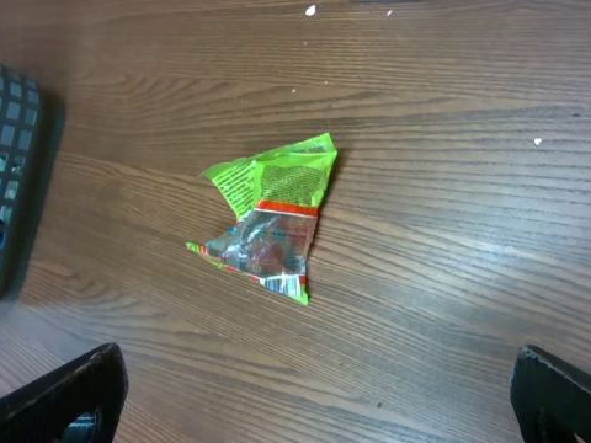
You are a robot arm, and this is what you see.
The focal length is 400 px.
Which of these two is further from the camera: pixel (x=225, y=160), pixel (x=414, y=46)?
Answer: pixel (x=225, y=160)
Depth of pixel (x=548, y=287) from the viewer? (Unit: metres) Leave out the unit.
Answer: 0.299
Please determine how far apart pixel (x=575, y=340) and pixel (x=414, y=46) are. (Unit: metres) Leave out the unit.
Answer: 0.286
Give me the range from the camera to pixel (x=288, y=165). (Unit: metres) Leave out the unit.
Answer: 0.372
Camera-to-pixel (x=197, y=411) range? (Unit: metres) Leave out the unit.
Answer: 0.449
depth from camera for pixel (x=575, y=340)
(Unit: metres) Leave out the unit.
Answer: 0.287
